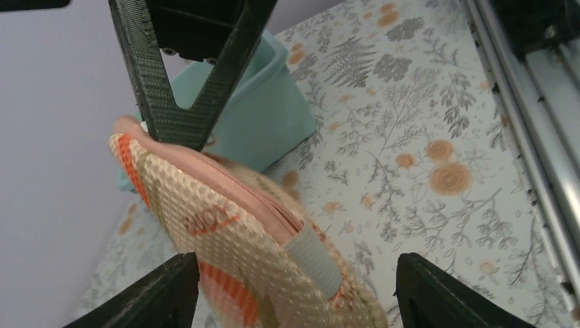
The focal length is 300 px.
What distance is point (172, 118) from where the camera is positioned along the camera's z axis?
103 mm

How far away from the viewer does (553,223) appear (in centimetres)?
24.8

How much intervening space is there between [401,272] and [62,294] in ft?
2.194

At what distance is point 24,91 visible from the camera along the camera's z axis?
0.542 metres

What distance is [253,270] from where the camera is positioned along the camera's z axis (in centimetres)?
8.7

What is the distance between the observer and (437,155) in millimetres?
337

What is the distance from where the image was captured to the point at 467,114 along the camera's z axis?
345mm

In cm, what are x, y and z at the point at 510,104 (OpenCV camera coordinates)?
(24.4, -6.5, 32.6)

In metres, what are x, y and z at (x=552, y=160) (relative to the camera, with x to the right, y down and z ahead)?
(0.243, -0.002, 0.272)

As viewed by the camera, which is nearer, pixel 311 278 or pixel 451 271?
pixel 311 278

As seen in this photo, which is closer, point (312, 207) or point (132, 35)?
point (132, 35)

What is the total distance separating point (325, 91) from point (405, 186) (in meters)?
0.244

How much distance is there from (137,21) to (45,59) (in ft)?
2.181

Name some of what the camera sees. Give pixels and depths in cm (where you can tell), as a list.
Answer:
- peach-pink mesh laundry bag (233, 239)
- teal plastic tub (266, 116): 39.6 cm

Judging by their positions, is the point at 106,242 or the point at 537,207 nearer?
the point at 537,207

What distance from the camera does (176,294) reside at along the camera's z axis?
80 millimetres

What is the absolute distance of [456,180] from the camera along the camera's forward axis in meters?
0.309

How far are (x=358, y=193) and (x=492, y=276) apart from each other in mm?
156
